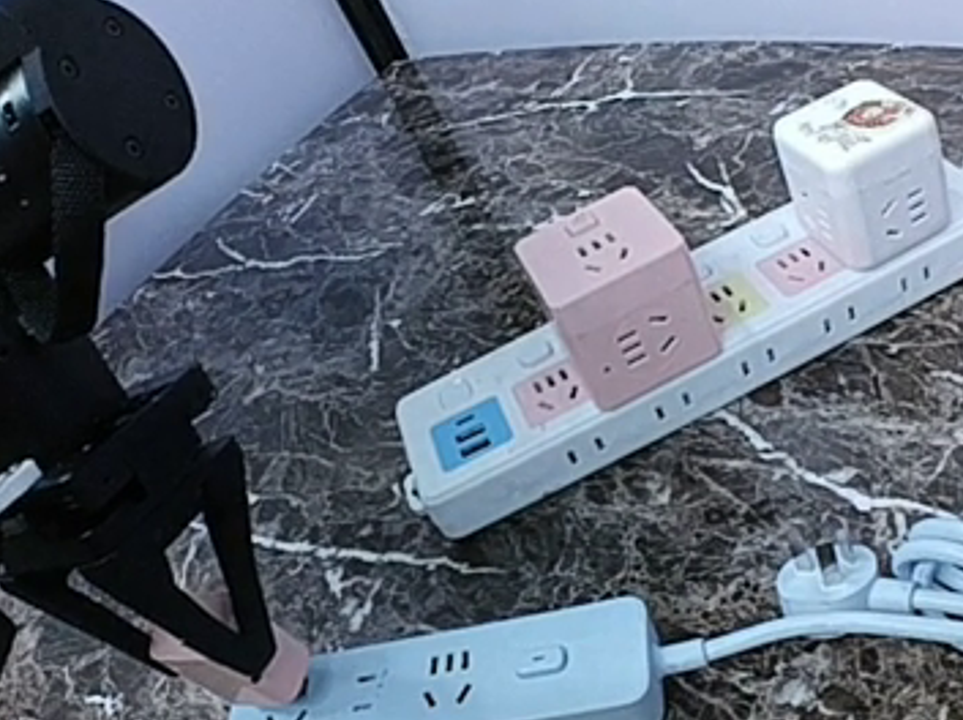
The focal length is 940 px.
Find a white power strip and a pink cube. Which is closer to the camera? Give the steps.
White power strip: pixel (560, 677), depth ≈ 31.2 cm
Pink cube: pixel (609, 268), depth ≈ 35.3 cm
Comparison: 31.2 < 35.3
Closer: white power strip
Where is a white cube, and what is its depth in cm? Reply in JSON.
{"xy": [857, 148], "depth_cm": 34.1}
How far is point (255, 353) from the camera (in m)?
0.608
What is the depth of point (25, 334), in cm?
25.5
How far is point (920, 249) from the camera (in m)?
0.374
